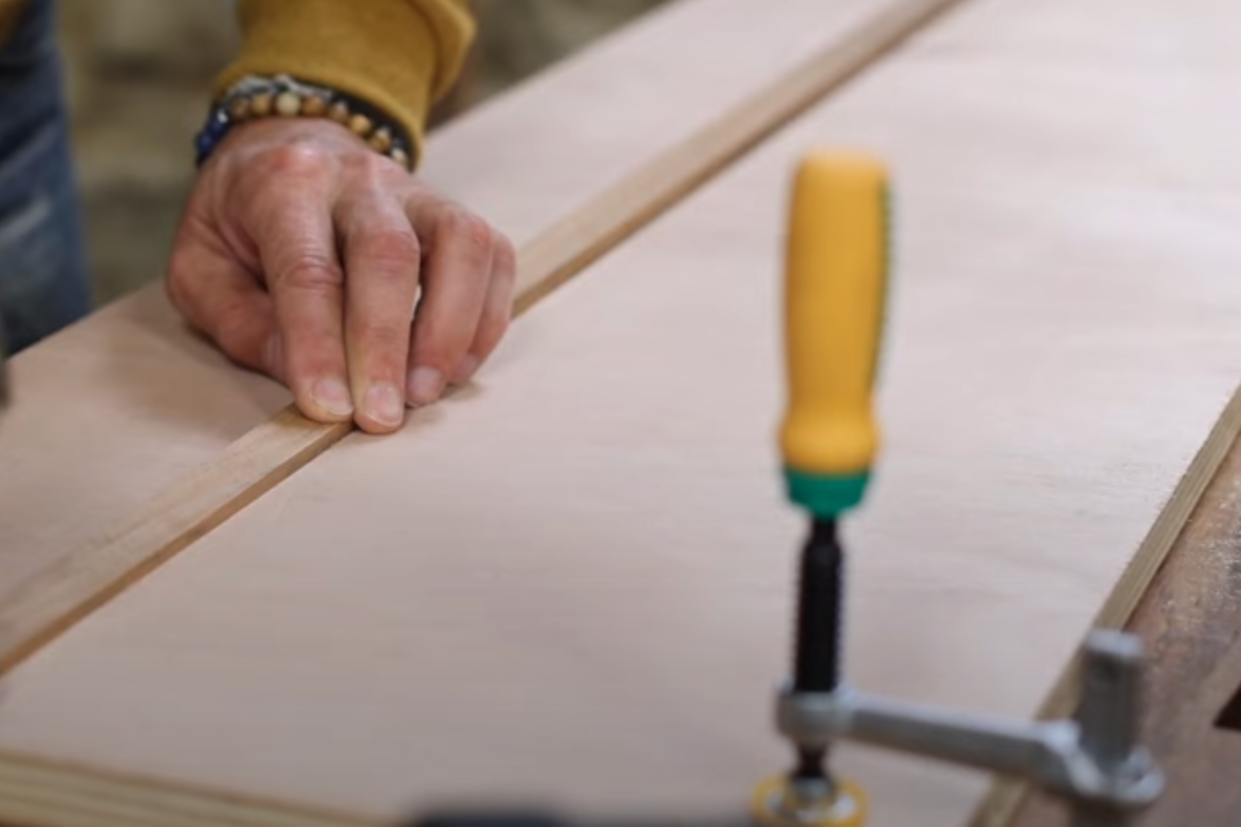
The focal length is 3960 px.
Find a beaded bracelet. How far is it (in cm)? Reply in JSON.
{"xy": [302, 104], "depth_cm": 145.0}
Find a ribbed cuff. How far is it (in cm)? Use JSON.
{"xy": [340, 39], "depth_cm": 147.8}
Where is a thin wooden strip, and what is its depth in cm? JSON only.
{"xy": [538, 273], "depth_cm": 145.1}
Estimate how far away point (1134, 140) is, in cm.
161.6
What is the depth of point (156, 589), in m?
1.202
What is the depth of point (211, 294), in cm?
140.3
